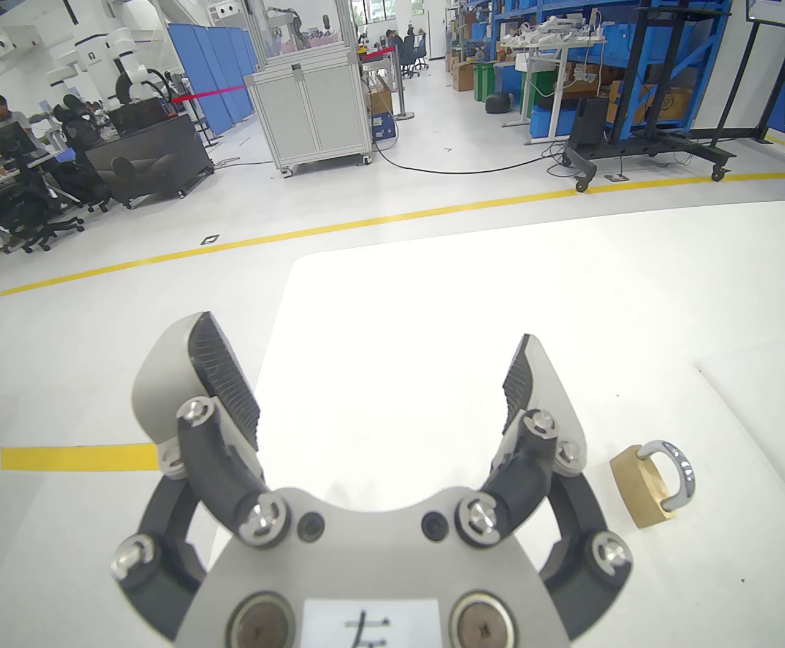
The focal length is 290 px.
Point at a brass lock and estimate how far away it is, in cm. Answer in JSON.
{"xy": [641, 486], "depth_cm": 18.8}
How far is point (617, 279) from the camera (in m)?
0.33
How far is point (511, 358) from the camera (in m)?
0.28
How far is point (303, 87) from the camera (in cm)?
240.8
